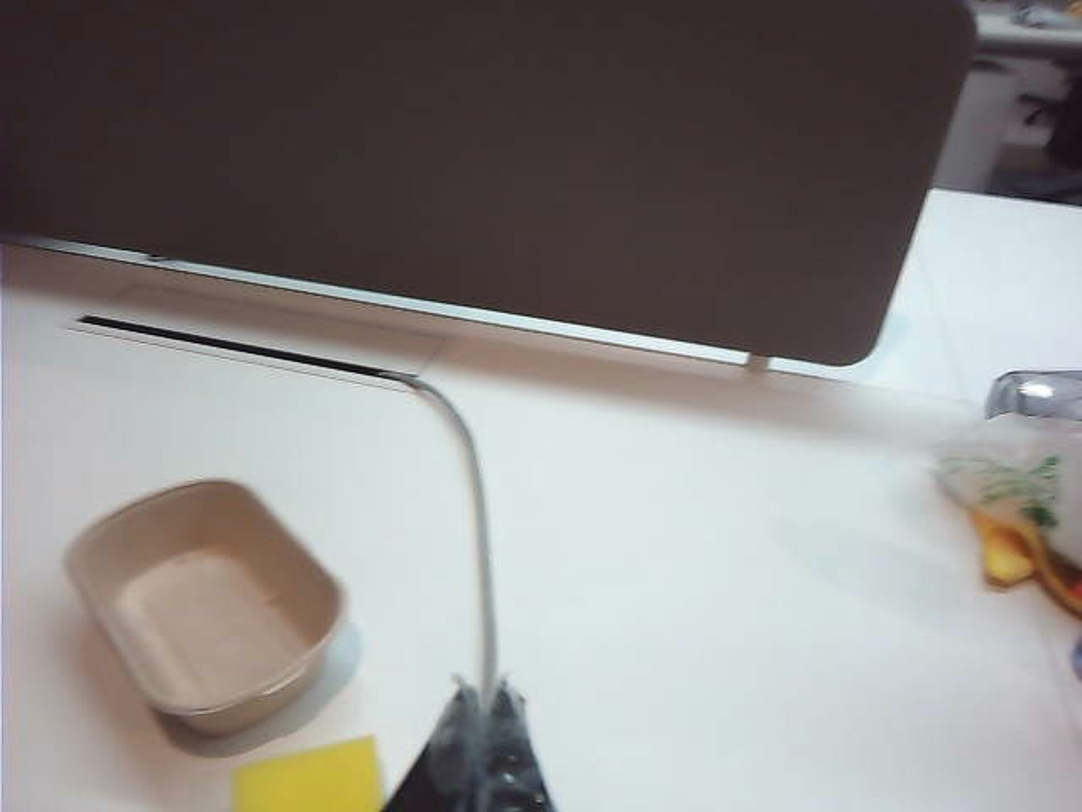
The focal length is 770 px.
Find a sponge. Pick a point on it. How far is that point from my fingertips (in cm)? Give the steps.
Where the fingertips would meet: at (478, 703), depth ≈ 9.6 cm
Sponge: at (328, 779), depth ≈ 36.9 cm
Ahead = object depth − fingertip depth = 36.9 − 9.6 = 27.3 cm
Right of the fingertips ≈ -9.7 cm
Down from the fingertips ≈ 14.2 cm
Straight-line distance = √(ahead² + right² + down²) = √(27.3² + (-9.7)² + 14.2²) = 32.3 cm
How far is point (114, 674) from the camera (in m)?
0.453
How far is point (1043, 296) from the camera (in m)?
0.941
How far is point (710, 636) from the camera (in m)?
0.491
